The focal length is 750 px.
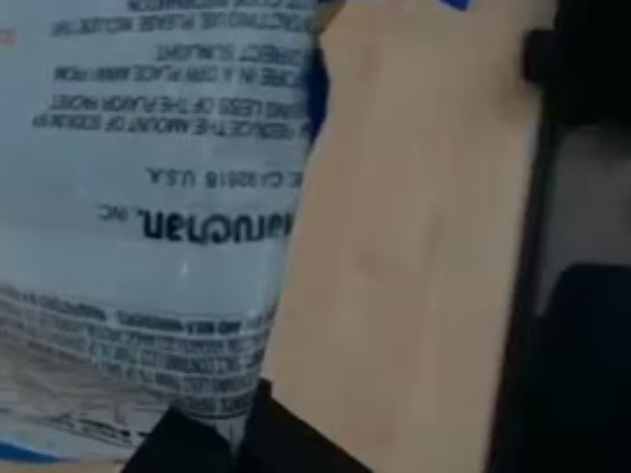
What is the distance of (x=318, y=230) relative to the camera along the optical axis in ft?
1.019

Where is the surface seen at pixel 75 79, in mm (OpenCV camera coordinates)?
(-27, -18, 83)

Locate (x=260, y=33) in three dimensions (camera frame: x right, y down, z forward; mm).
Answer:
(-6, -20, 77)

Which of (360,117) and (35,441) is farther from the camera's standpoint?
(360,117)

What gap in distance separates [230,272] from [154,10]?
29 mm

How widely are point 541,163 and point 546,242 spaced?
4.0 centimetres

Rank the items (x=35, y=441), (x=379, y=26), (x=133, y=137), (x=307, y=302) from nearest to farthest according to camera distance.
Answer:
(x=133, y=137) < (x=35, y=441) < (x=307, y=302) < (x=379, y=26)

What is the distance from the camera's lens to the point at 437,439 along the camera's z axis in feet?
1.116

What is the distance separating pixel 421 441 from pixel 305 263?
0.097 m

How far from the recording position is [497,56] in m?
0.394

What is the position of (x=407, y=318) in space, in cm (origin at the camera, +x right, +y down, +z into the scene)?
(3.8, 3.6, 33.7)

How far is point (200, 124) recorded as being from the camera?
80mm

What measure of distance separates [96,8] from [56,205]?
0.078 ft

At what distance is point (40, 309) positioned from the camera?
0.096 meters

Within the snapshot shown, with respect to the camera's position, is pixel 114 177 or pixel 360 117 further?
pixel 360 117

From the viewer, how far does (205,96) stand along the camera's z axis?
0.258ft

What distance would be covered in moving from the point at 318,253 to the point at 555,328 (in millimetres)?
147

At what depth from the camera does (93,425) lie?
0.349 ft

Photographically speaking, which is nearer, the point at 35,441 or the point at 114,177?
the point at 114,177

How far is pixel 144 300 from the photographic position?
87 millimetres

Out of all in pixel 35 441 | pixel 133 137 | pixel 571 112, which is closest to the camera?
pixel 133 137

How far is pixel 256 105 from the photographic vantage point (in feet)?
0.258

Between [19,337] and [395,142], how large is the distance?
25.9 centimetres
